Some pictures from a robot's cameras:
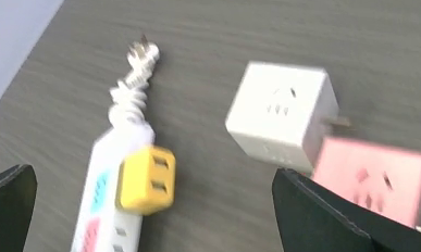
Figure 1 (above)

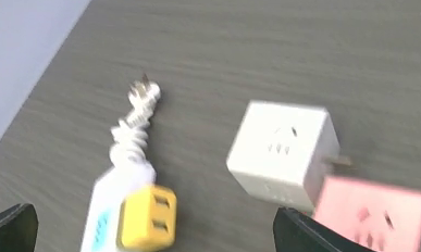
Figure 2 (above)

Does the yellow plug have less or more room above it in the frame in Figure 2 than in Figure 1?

more

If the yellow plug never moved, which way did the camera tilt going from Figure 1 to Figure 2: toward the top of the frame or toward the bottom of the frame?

toward the top of the frame

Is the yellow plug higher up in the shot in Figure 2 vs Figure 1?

no

